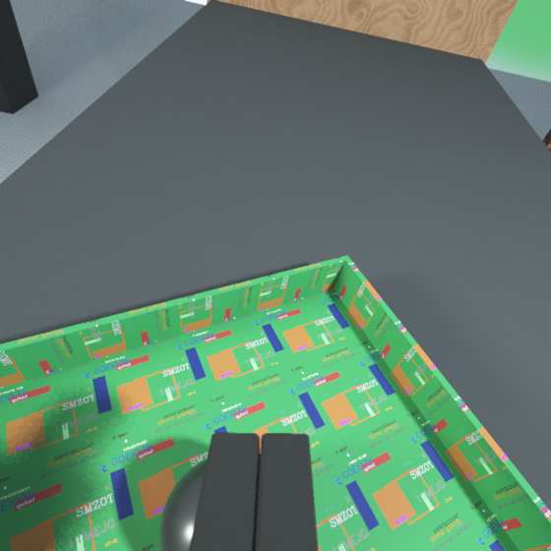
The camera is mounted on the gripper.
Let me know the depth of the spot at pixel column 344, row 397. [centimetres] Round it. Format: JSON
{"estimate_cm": 24}

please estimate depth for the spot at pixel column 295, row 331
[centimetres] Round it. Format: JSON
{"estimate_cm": 27}

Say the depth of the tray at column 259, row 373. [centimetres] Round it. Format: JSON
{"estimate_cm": 25}

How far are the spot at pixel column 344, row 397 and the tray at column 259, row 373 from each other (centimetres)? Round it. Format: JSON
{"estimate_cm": 6}

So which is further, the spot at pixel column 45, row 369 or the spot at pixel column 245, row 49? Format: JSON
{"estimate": "spot at pixel column 245, row 49"}

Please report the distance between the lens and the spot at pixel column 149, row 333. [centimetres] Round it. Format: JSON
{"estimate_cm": 24}

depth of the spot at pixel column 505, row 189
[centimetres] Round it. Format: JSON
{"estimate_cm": 47}

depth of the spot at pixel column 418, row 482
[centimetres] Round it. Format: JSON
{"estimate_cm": 22}

